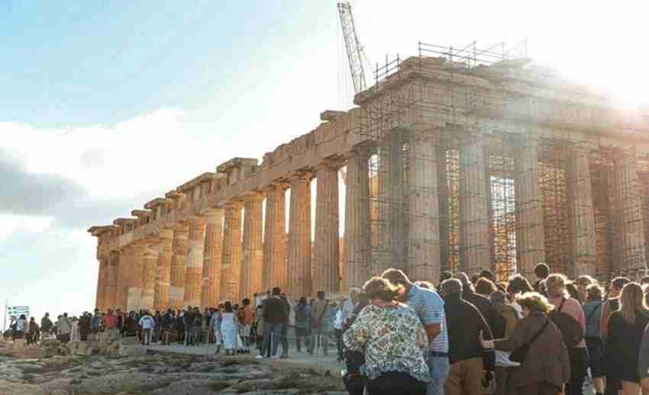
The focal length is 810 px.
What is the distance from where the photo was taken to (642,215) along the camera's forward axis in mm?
35531

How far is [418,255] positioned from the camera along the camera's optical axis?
28625 millimetres

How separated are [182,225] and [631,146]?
27.4 meters

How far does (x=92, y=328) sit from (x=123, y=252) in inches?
819

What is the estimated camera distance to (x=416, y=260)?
28.6 meters

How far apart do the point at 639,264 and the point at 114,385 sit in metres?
23.5

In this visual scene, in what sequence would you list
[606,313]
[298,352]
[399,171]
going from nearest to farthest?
1. [606,313]
2. [298,352]
3. [399,171]

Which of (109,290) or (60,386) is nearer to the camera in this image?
(60,386)

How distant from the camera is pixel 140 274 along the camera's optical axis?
56.2m

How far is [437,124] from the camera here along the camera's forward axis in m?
29.7

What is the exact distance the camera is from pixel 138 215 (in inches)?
2229

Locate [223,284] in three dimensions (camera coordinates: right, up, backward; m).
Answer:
(-5.43, -4.69, -43.59)

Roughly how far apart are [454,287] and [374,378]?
2.12 metres

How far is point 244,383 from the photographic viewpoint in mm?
16219

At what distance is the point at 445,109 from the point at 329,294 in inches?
358

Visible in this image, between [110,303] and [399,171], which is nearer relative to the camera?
[399,171]

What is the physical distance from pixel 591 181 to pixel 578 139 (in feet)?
20.2

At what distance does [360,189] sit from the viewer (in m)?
32.7

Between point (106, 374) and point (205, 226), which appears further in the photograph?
point (205, 226)

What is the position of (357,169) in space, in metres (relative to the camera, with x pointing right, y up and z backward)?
(1.35, 1.13, -32.94)

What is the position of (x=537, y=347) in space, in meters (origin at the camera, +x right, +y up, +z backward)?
(2.30, -1.61, -8.73)

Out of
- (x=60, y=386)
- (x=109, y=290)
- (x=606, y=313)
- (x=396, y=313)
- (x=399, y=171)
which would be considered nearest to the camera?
(x=396, y=313)

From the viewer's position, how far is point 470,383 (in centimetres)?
891
